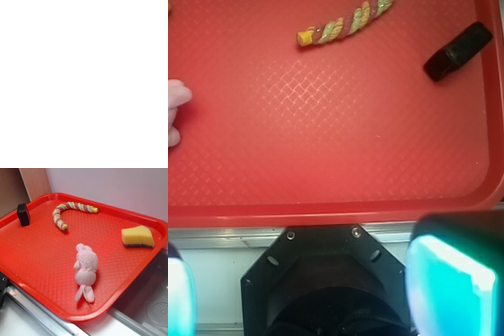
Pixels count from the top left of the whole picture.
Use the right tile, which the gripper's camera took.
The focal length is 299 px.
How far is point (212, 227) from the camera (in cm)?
26.5
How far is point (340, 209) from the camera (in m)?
0.271
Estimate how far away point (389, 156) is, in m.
0.282
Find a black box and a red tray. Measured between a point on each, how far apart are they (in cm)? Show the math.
Black box: at (459, 50), depth ≈ 25.3 cm
Red tray: at (299, 202), depth ≈ 27.7 cm
Offset in the image plane ≈ 19.5 cm
Depth offset = 27.7 - 25.3 = 2.4 cm
Distance = √(offset in the image plane² + depth offset²) = √(19.5² + 2.4²) = 19.6 cm
